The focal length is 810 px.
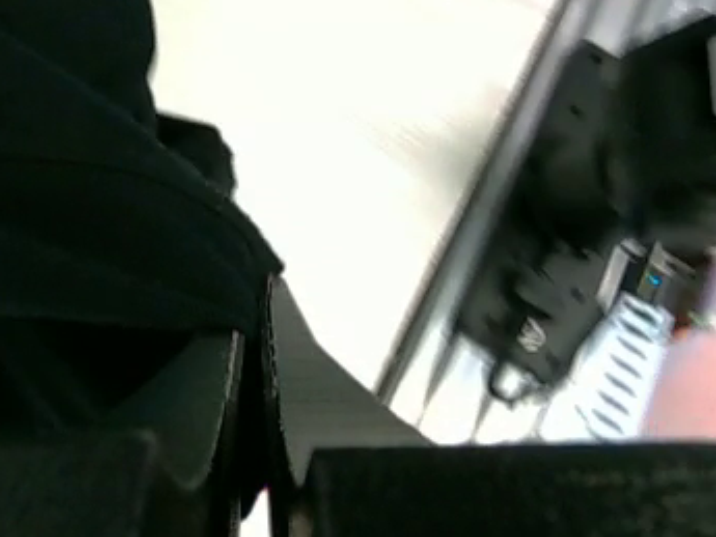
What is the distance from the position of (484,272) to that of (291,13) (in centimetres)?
17.3

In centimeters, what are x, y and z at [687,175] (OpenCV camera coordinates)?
(12.7, -3.7, 32.7)

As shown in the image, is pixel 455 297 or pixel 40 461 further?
pixel 455 297

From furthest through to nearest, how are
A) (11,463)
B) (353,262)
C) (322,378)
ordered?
(353,262), (322,378), (11,463)

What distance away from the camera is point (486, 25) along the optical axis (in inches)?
18.88

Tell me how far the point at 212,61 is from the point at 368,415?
35.3 centimetres

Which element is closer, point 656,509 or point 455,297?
point 656,509

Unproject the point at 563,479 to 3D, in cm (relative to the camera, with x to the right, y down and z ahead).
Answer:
(0.8, 0.9, 3.5)

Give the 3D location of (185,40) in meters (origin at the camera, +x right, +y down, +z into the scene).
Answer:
(-0.089, -0.119, 0.405)

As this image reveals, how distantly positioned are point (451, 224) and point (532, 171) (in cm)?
5.3

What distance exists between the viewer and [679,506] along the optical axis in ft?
0.115

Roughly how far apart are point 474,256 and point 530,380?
0.068 meters

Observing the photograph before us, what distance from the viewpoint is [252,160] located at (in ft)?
1.329

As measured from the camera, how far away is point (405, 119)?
446mm

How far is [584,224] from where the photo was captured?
423 mm

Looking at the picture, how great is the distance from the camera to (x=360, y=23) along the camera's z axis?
44.7 cm

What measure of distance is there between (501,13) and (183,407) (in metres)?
0.446

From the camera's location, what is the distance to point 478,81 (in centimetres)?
46.9

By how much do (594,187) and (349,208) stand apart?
0.391 feet

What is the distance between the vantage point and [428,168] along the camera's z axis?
444 millimetres

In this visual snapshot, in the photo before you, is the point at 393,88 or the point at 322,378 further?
the point at 393,88

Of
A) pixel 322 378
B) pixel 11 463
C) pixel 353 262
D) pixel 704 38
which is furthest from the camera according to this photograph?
pixel 353 262

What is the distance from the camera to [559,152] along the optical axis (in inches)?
17.15
